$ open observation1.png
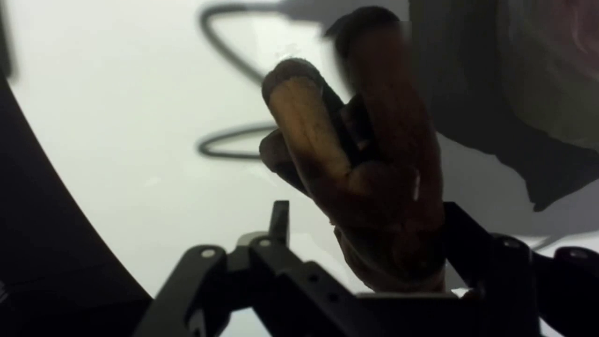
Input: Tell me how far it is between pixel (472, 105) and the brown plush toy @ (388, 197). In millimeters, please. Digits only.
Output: 89
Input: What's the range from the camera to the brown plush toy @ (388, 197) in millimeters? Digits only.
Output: 144
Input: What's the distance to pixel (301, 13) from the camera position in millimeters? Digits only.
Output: 178
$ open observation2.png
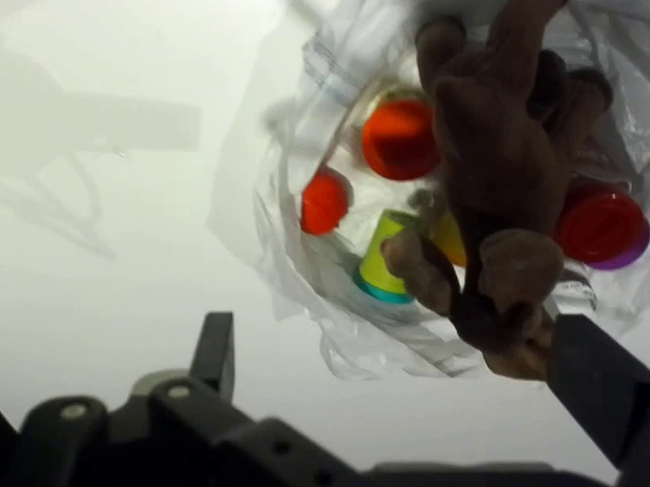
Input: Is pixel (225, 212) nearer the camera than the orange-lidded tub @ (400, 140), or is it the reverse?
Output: orange-lidded tub @ (400, 140)
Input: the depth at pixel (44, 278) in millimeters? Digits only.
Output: 506
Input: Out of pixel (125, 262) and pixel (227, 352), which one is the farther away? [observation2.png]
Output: pixel (125, 262)
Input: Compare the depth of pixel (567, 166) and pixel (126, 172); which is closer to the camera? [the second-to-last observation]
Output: pixel (567, 166)
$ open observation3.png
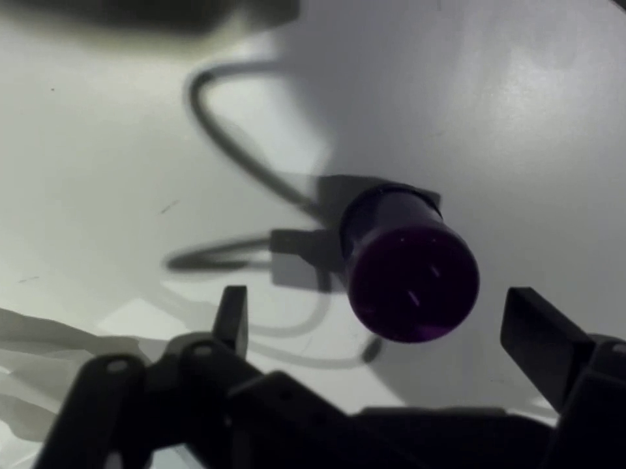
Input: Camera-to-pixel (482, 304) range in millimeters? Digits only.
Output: 236
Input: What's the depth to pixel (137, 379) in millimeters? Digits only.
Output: 101
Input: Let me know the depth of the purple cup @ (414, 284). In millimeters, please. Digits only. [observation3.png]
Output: 162
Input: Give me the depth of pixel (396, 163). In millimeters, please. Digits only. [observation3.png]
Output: 208
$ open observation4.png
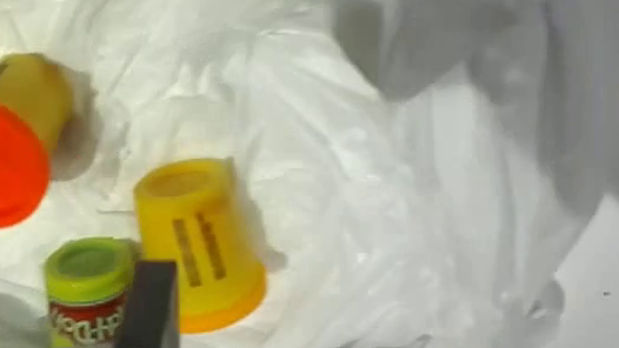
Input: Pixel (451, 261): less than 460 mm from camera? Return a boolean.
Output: True
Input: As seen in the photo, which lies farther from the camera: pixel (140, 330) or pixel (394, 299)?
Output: pixel (394, 299)
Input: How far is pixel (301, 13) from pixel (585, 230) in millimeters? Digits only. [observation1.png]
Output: 229
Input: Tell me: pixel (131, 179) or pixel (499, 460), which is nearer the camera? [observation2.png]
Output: pixel (131, 179)
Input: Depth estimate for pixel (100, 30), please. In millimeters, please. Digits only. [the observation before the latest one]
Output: 186
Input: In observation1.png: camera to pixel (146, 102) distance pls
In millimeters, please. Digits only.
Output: 216
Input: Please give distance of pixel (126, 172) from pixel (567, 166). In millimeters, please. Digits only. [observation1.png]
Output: 287
